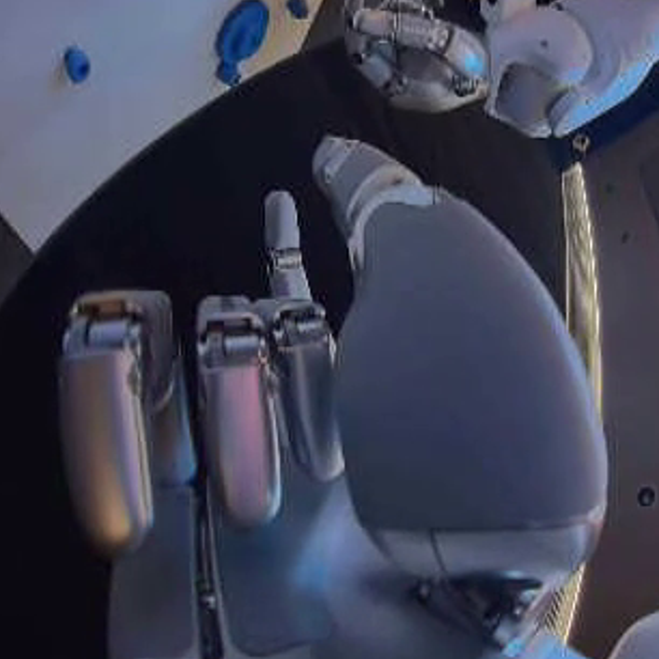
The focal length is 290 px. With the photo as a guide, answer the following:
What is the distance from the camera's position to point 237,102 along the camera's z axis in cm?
30.5

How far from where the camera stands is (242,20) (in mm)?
190

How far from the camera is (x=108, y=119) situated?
0.543 ft

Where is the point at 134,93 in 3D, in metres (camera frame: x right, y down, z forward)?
(-0.161, -0.141, 0.171)

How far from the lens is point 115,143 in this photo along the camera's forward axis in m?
0.192

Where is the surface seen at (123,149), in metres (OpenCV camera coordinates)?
(-0.192, -0.122, 0.208)

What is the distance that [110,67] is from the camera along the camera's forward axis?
13.2cm

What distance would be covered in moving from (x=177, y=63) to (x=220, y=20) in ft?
0.161

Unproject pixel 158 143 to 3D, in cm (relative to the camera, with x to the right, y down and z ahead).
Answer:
(-18.4, -14.8, 25.0)

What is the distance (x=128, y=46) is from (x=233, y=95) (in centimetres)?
19.4

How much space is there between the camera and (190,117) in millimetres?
264

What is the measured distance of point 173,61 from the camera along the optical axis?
0.179m

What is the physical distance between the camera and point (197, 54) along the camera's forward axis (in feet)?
0.647

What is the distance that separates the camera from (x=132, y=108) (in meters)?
0.181
